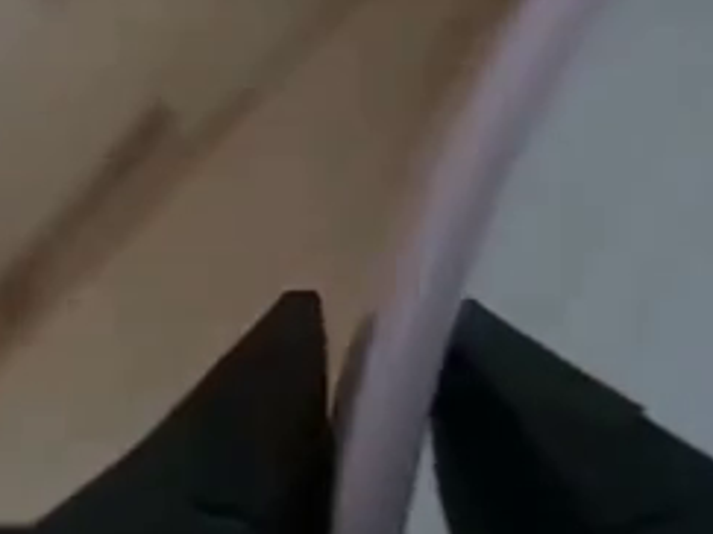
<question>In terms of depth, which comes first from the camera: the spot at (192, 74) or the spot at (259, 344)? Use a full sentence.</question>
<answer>Of the spot at (192, 74) and the spot at (259, 344), nearest the camera position is the spot at (259, 344).</answer>
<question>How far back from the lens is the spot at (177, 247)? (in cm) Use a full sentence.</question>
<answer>Judging by eye, the spot at (177, 247) is 14.8 cm from the camera.</answer>
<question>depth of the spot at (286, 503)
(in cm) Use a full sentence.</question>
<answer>In camera coordinates, the spot at (286, 503) has a depth of 6.5 cm.</answer>
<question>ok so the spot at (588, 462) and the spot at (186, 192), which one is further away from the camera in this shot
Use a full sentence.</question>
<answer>Measured from the camera, the farther of the spot at (588, 462) and the spot at (186, 192) is the spot at (186, 192).</answer>
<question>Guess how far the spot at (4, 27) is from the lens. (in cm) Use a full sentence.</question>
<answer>Looking through the camera, the spot at (4, 27) is about 14.0 cm away.</answer>
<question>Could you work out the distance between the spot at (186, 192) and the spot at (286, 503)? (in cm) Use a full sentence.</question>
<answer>The distance separating the spot at (186, 192) and the spot at (286, 503) is roughly 8.9 cm.</answer>
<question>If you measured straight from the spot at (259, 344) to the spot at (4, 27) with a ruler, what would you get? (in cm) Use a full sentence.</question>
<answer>A string stretched from the spot at (259, 344) to the spot at (4, 27) would measure 7.9 cm.</answer>
